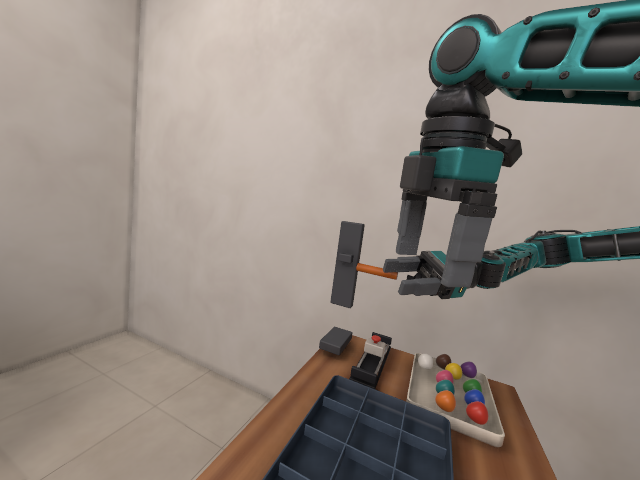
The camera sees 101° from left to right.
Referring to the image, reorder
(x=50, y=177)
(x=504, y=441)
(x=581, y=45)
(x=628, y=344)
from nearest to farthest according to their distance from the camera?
(x=581, y=45)
(x=504, y=441)
(x=628, y=344)
(x=50, y=177)

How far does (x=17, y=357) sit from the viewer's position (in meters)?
1.475

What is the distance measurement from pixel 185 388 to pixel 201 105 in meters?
1.639

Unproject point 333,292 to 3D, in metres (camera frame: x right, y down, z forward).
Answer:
(0.031, 0.119, 0.600)

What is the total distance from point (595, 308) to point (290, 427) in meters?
1.113

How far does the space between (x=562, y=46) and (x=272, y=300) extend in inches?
55.35

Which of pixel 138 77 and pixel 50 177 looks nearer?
pixel 50 177

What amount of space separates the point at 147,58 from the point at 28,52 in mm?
584

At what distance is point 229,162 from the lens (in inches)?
59.52

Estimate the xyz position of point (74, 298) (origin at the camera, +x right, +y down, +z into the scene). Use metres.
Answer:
(-1.550, 0.369, 1.670)

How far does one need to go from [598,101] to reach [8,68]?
215.5 cm

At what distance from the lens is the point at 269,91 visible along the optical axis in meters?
1.377

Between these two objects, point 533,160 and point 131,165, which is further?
point 131,165

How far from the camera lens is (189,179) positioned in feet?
5.410

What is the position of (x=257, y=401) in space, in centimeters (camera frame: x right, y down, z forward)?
(-34.5, 89.2, 146.2)

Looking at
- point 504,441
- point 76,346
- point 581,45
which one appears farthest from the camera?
point 76,346

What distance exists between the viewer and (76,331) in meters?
1.709

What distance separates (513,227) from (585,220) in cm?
20.3

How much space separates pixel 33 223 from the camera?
1445 mm

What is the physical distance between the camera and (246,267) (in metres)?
1.507

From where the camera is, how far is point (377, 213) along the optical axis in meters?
1.186

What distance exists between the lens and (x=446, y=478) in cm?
32.9

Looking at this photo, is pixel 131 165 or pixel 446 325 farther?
pixel 131 165
